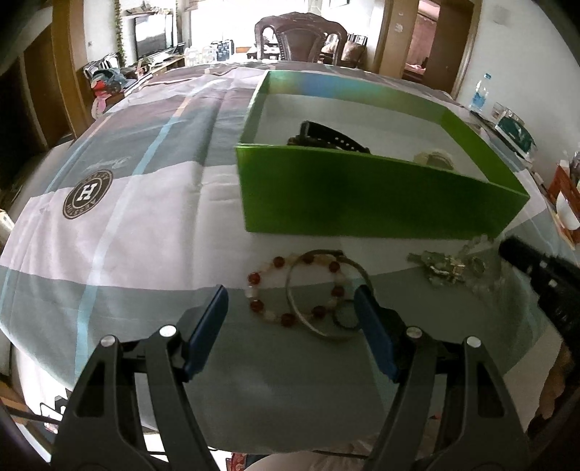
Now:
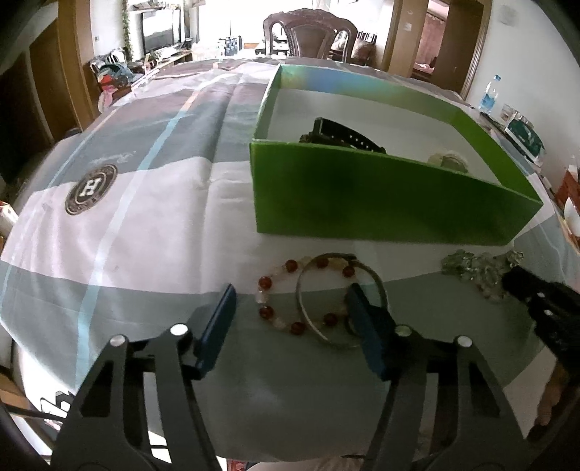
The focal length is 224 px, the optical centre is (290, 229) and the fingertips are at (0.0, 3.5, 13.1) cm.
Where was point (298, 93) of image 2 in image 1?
[287, 98]
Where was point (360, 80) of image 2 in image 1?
[349, 83]
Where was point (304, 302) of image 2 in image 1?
[294, 296]
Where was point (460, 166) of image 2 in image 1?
[446, 164]
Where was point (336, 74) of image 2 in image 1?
[325, 78]
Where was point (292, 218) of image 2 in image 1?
[280, 217]
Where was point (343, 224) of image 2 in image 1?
[330, 222]
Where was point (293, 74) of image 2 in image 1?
[281, 79]
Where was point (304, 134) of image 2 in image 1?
[291, 137]
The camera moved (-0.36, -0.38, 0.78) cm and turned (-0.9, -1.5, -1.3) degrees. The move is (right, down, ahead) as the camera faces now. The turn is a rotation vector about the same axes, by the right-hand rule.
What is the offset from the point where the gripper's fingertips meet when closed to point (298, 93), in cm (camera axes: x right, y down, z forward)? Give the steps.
Match in image 1: (287, 98)
Lens distortion: too large to triangulate
Depth ≈ 24.7 cm
Right of the camera ≈ 1.0 cm
Down from the camera ≈ -17.4 cm
Offset = (right, down, depth) − fingertips = (1.0, -17.4, 24.7) − (0.0, 3.5, 13.1) = (1.0, -20.9, 11.6) cm
Between the fingers? no
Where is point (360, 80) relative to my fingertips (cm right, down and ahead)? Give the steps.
Match in image 1: (349, 83)
Lens distortion: too large to triangulate
Depth ≈ 22.7 cm
Right of the camera ≈ 8.9 cm
Down from the camera ≈ -18.9 cm
Offset = (right, down, depth) − fingertips = (8.9, -18.9, 22.7) − (0.0, 3.5, 13.1) = (8.9, -22.4, 9.6) cm
Between the fingers? no
